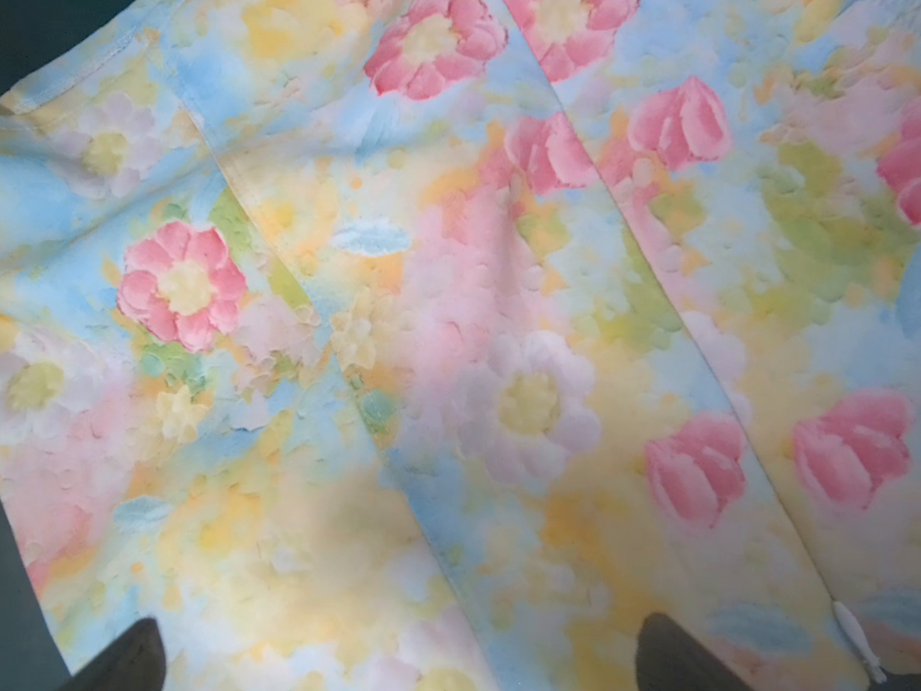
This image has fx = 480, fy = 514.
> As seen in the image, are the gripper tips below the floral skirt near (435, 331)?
yes
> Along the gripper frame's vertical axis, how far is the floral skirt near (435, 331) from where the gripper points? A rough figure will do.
up: 0.02 meters
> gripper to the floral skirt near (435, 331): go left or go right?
right
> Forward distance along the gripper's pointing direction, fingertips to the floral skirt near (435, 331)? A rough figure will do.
0.10 meters
